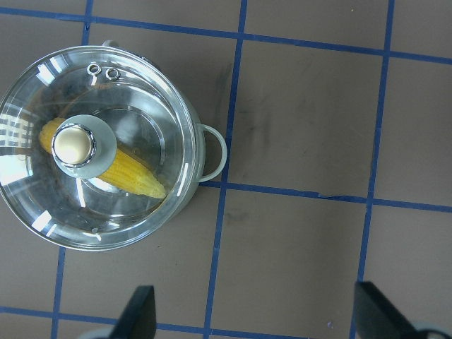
[request] What vertical correction in the tool frame aligns the tool tip with the lid at pixel [87, 102], in cm?
[reply] Nudge it 12.4 centimeters up.
[request] The lid at pixel [87, 102], left or right of the fingertips, and how much, in cm?
[reply] Roughly 20.5 centimeters to the left.
[request] Advance the TCP 21 centimeters along its approach direction: would it remain short of the lid at pixel [87, 102]? Answer yes or no.
[reply] Yes.
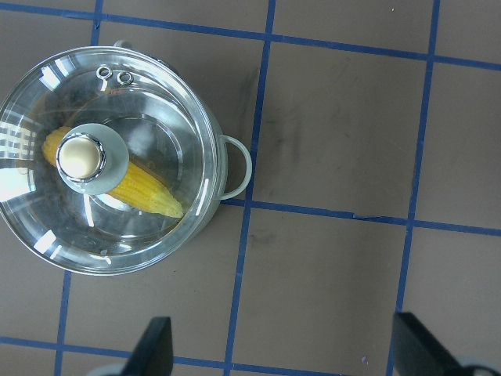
[request] What vertical correction in the tool frame aligns the tool tip with the lid at pixel [103, 128], in cm?
[reply] Nudge it 9.7 centimeters up.
[request] The lid at pixel [103, 128], left or right of the fingertips, and how much, in cm?
[reply] Roughly 15.5 centimeters to the left.
[request] Advance the TCP 35 centimeters along its approach direction: would it remain short of the lid at pixel [103, 128]? Answer yes or no.
[reply] No.
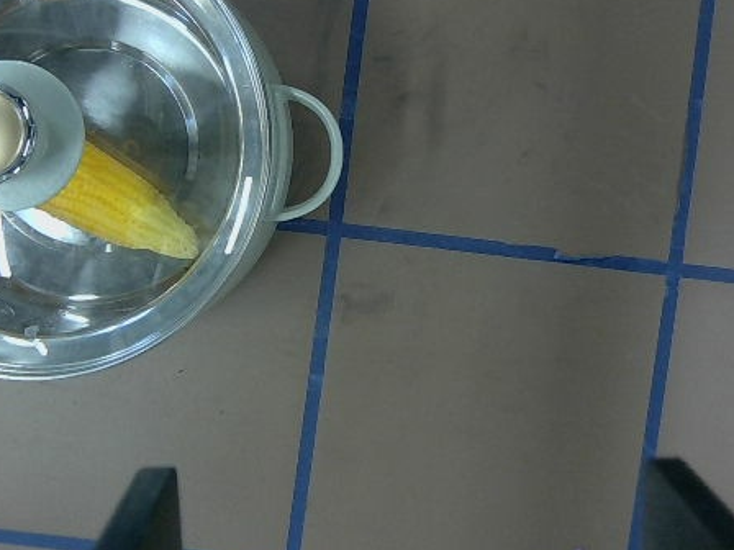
[request] What vertical correction in the tool frame aligns the tool tip with the lid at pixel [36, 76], in cm?
[reply] Nudge it 9.7 centimeters up.
[request] The lid, left or right of the fingertips, and how much, in cm?
[reply] Roughly 15.4 centimeters to the left.
[request] Advance the TCP 10 centimeters along its approach direction: would it remain short of the lid? Answer yes or no.
[reply] Yes.
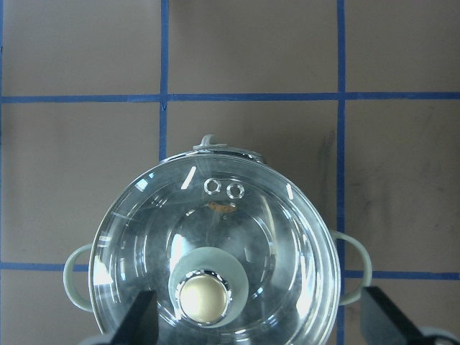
[request] The lid, left or right of the fingertips, and how much, in cm?
[reply] Roughly 3.5 centimeters to the left.
[request] Advance the TCP 30 centimeters along its approach direction: would it remain short of the lid? Answer yes or no.
[reply] No.
